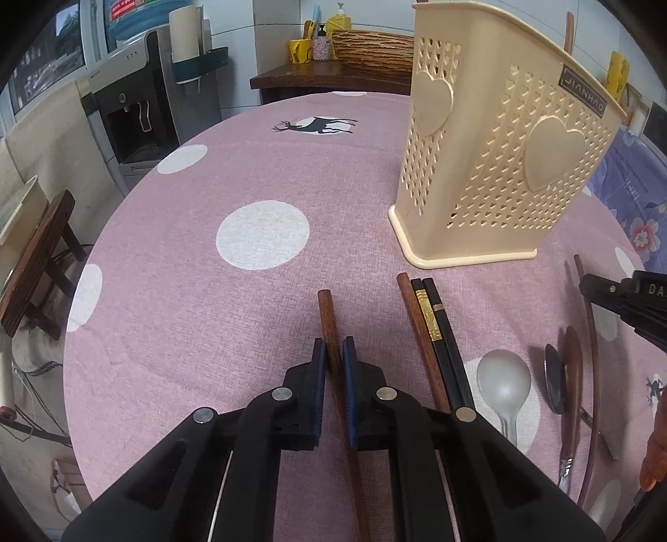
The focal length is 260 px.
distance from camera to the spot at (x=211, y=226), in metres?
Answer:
Approx. 0.181 metres.
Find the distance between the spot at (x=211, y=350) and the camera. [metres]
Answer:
Approx. 0.127 metres.
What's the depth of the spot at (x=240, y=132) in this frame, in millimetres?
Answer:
Approx. 283 millimetres.
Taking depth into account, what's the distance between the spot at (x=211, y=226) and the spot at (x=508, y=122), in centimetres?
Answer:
Approx. 20.2 centimetres.
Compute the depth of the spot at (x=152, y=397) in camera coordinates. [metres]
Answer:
Approx. 0.108 metres.
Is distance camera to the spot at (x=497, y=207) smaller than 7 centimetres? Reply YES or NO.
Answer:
NO.
